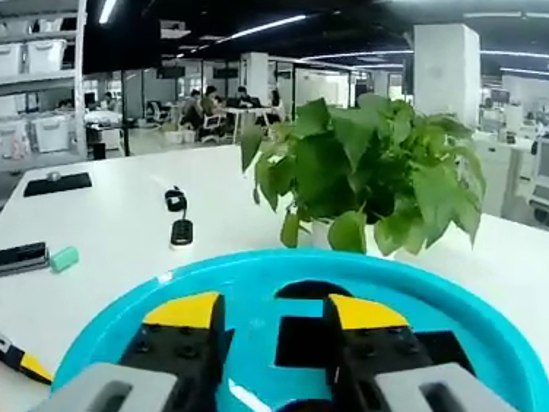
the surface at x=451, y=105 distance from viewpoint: 456.1 cm
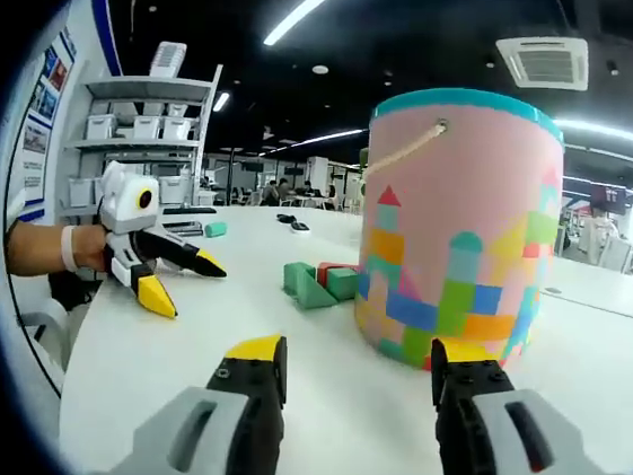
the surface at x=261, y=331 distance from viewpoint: 18.9 cm
